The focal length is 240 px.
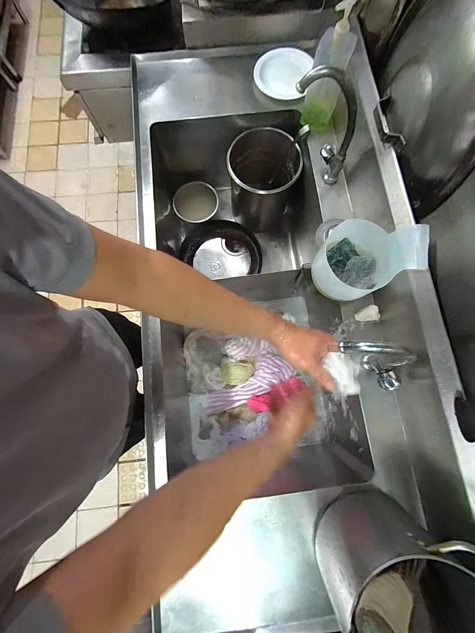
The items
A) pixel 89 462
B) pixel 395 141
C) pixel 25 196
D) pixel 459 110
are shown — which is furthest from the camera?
pixel 395 141

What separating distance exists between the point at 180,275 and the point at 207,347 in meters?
0.562

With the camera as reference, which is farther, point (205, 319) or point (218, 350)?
point (218, 350)

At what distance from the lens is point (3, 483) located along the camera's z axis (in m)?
0.194

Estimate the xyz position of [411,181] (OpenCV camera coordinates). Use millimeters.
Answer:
(362, -282, 507)

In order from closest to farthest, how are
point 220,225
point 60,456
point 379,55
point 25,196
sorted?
1. point 25,196
2. point 60,456
3. point 379,55
4. point 220,225

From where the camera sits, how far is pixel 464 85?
39.0cm

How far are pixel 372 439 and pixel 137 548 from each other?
531mm

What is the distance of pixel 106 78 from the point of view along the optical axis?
33.82 inches

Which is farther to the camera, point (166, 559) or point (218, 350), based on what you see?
point (218, 350)

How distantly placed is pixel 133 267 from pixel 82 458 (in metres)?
0.251

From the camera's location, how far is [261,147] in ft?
2.722

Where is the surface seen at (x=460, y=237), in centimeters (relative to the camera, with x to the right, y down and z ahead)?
(48.0, -16.9, 52.4)

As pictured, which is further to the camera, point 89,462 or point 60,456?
point 89,462

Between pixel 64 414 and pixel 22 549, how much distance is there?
4.59 inches

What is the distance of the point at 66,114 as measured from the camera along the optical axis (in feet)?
6.150

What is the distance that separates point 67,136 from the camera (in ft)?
6.011

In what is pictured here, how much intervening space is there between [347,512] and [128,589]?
42.6 centimetres

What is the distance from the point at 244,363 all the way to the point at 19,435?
678 mm

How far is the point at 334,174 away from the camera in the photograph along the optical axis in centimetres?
65.7

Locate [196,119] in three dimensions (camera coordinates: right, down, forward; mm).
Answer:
(-125, -604, 748)

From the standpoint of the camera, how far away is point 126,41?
0.832m

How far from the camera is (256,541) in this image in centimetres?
55.3
